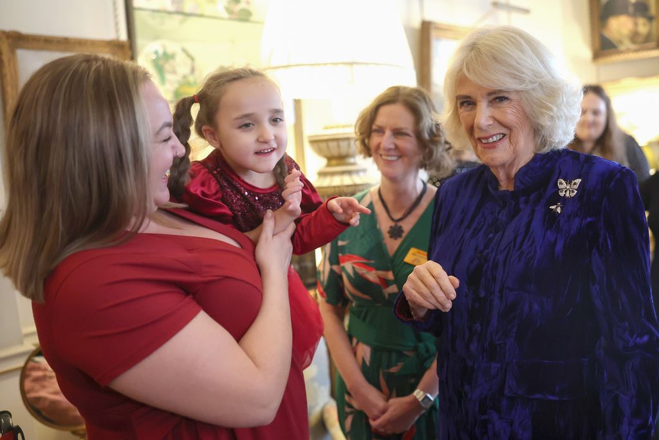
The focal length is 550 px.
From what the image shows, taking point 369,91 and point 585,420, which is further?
point 369,91

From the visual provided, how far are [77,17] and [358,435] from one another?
2.03 m

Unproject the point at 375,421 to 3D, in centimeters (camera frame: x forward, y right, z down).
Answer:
(190, 16, 69)

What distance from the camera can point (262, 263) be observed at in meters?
1.16

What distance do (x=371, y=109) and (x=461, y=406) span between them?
1.15m

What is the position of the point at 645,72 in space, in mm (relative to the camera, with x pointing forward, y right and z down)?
(4910, 2803, -1309)

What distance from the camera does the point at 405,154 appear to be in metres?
2.03

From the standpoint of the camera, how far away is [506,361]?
134 centimetres

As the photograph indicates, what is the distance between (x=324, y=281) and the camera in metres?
2.09

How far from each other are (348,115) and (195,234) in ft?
6.50

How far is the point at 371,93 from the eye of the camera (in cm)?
236

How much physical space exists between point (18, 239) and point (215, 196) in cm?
49

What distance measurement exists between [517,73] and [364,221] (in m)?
0.81

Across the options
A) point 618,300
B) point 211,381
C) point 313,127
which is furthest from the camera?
point 313,127

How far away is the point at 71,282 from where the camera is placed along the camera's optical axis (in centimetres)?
89

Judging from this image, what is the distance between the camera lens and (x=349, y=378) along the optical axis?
1995 mm

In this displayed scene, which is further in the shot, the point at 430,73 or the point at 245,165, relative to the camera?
the point at 430,73

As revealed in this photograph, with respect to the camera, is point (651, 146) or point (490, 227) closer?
point (490, 227)

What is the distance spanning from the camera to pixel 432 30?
3.81 m

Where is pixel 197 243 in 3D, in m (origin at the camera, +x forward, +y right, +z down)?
(1.08, -0.26, 0.05)

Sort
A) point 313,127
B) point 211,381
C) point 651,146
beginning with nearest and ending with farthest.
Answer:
point 211,381, point 313,127, point 651,146

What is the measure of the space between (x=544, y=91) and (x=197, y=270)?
3.27ft

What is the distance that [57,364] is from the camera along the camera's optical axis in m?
0.99
